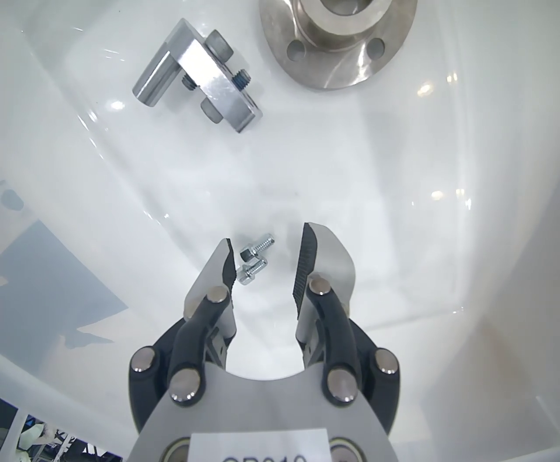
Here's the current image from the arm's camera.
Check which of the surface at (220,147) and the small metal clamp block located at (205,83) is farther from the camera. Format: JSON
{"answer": "surface at (220,147)"}
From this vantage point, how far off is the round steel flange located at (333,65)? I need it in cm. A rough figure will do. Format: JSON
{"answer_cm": 8}
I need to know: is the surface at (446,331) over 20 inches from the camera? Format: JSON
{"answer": false}
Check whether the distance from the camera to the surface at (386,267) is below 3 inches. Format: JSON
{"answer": false}
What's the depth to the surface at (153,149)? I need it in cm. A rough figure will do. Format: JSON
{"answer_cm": 11}
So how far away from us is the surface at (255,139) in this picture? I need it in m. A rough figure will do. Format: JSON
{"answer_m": 0.11}
